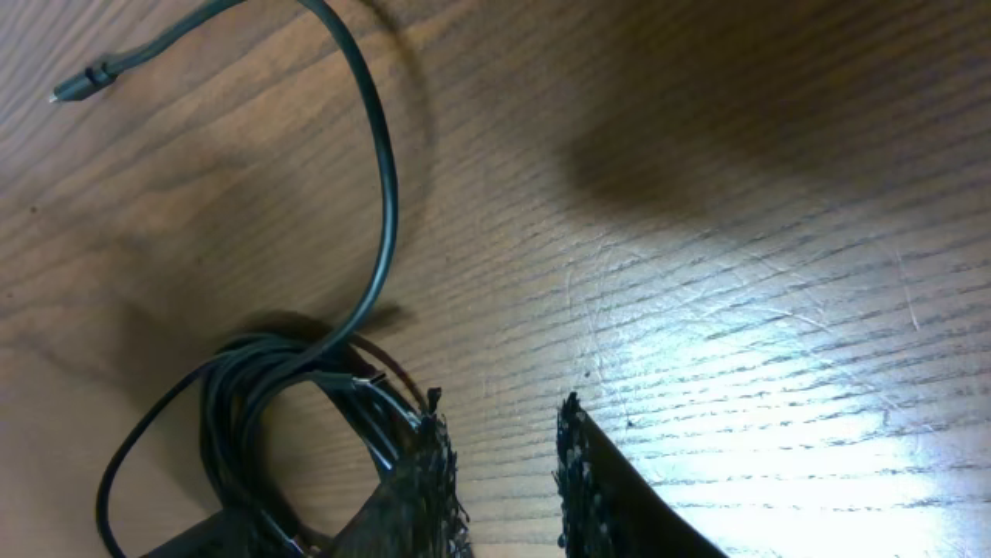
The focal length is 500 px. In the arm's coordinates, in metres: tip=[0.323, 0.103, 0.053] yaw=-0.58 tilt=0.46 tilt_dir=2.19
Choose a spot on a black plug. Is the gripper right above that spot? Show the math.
Black plug: pixel (95, 78)
Spot straight below the gripper: (582, 342)
Offset right in the image ≈ -0.207 m
Offset up in the image ≈ 0.083 m
Image right, in the arm's axes = (cos(yaw), sin(yaw)) = (cos(-0.58), sin(-0.58)) = (0.836, -0.548)
Image up, in the arm's axes = (-sin(yaw), cos(yaw)) = (0.548, 0.836)
Move = offset right × image right + offset up × image up = -0.207 × (0.836, -0.548) + 0.083 × (0.548, 0.836) = (-0.128, 0.183) m
Target = tip + move = (0.323, 0.103) + (-0.128, 0.183) = (0.195, 0.286) m
Length of the move = √((-0.128)² + 0.183²) = 0.223 m
Lined up (within 0.02 m)? 0.223 ≥ 0.02, so no
